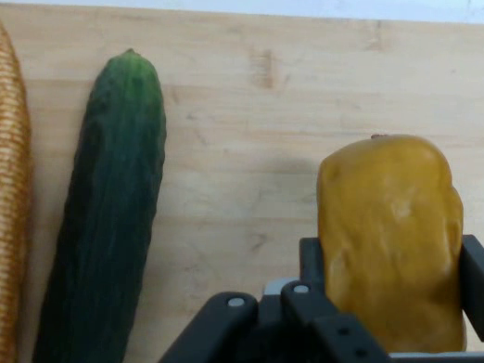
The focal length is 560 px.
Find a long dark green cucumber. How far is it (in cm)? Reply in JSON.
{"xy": [103, 249], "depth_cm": 25.0}
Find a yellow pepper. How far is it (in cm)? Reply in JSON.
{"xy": [391, 230], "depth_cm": 18.0}
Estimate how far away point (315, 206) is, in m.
0.296
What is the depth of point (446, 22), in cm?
33.1
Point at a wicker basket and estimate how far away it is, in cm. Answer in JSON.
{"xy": [8, 212], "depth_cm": 20.8}
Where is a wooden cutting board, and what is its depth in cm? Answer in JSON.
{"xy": [277, 99], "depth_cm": 30.9}
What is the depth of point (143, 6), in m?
0.323
